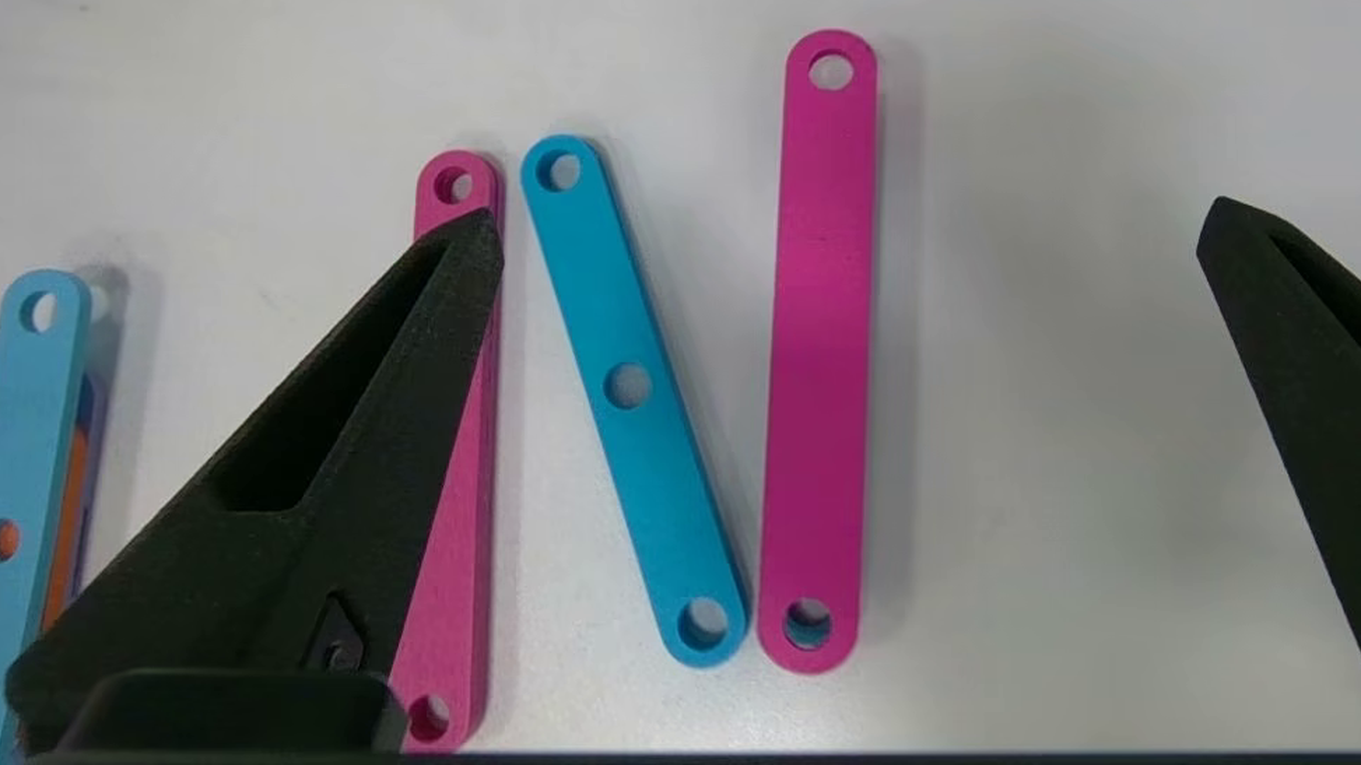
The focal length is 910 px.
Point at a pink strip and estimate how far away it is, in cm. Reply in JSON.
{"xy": [807, 616], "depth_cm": 18.0}
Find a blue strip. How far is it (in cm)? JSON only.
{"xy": [683, 560], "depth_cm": 18.2}
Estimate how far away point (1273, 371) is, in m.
0.108
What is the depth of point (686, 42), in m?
0.212
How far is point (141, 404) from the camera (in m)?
0.210
